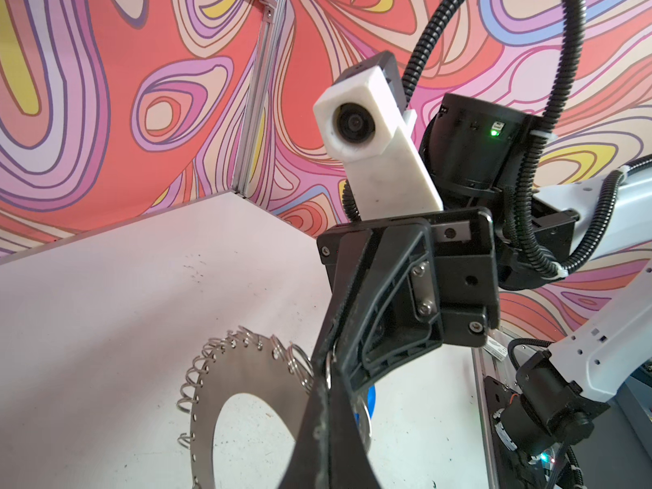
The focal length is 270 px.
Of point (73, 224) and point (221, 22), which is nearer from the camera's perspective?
point (73, 224)

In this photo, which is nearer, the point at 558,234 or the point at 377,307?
the point at 377,307

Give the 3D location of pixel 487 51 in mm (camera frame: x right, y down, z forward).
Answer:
(314, -352, 526)

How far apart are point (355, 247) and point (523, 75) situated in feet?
1.967

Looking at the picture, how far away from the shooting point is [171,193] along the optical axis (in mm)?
640

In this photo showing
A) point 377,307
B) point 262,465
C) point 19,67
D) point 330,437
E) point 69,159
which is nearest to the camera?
point 330,437

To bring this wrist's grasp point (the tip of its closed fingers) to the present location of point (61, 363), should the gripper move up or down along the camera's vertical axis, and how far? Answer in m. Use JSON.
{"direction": "down", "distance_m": 0.075}

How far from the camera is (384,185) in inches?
6.21

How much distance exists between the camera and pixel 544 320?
0.659 m

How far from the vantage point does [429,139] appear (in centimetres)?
20.5

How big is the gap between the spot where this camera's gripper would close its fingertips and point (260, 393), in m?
0.047

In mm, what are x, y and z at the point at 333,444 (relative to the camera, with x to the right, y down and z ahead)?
(2, 45, 67)

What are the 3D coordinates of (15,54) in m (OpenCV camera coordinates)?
(-0.382, -0.218, 0.336)

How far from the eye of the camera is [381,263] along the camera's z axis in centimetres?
13.0

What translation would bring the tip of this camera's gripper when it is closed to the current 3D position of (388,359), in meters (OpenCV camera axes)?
(0.029, 0.000, 0.032)

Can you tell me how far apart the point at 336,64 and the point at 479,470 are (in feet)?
2.483

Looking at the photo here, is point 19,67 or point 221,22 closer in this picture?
point 19,67

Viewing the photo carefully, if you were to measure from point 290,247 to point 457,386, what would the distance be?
429 millimetres

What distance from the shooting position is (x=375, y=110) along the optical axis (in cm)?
12.1

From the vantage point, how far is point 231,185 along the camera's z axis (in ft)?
2.709

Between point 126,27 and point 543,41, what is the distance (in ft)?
2.336

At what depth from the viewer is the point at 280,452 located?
0.315 meters

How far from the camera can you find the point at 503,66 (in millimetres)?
524

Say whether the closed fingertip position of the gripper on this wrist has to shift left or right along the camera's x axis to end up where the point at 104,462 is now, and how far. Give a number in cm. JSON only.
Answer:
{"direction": "left", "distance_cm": 20.7}

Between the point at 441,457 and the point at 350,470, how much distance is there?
0.417 meters

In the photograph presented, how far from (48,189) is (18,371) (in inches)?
10.44

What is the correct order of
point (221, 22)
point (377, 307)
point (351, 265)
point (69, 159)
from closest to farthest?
point (377, 307), point (351, 265), point (69, 159), point (221, 22)
